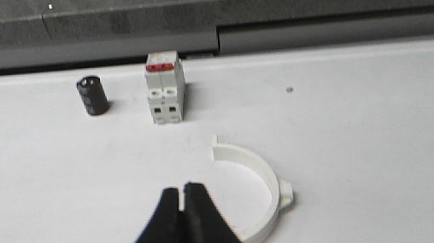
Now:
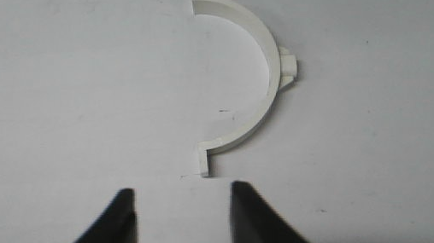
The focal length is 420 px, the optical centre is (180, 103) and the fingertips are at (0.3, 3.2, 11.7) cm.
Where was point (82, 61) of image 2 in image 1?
[126, 192]
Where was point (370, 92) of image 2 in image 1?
[355, 215]
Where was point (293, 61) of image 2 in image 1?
[290, 187]
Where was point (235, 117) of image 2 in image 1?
[245, 231]
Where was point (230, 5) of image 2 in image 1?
[240, 150]
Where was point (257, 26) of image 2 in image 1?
[261, 164]
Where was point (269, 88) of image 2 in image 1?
[270, 205]
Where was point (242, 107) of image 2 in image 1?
[250, 223]
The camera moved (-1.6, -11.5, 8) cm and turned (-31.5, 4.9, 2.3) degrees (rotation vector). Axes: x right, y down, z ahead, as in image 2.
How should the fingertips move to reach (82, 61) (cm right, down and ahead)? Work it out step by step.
In image 1: (126, 192)
Lens distortion: small
Corrected for the turn = (126, 192) rotated by (31.5, -4.9, -2.3) degrees = (84, -43)
Shift in y = -43 − 61 = -104 px
Pixels from centre = -43 − 103 = -146 px
Depth = (focal length × move down − pixels from centre × move ahead) ÷ shift = (420 × (-11.5) − (-146) × 8) ÷ (-104) = (-4830 − (-1168)) ÷ (-104) = -3662 ÷ (-104) = 35.2 cm
Right of the camera = (x − centre x) × depth ÷ focal length = (82 − 180) × 35.2 ÷ 420 = -8.2 cm
Down from the camera = (y − centre y) × depth ÷ focal length = (61 − 103) × 35.2 ÷ 420 = -3.5 cm
Offset = (right, down, depth) − fingertips = (-8.2, -3.5, 35.2) − (0.3, 3.2, 11.7) = (-8.5, -6.7, 23.5) cm
If I closed now, would that point be between the fingertips? no
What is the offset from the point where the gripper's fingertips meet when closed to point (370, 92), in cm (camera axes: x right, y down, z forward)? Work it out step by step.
In image 1: (355, 215)
Lens distortion: small
Corrected for the turn = (355, 215) rotated by (31.5, -4.9, -2.3) degrees = (315, -28)
Shift in y = -28 − 92 = -120 px
Pixels from centre = -28 − 103 = -131 px
Depth = (focal length × move down − pixels from centre × move ahead) ÷ shift = (420 × (-11.5) − (-131) × 8) ÷ (-120) = (-4830 − (-1048)) ÷ (-120) = -3782 ÷ (-120) = 31.5 cm
Right of the camera ≈ 14.1 cm
Down from the camera ≈ -0.8 cm
Offset = (right, down, depth) − fingertips = (14.1, -0.8, 31.5) − (0.3, 3.2, 11.7) = (13.8, -4.0, 19.8) cm
If I closed now, would that point be between the fingertips? no
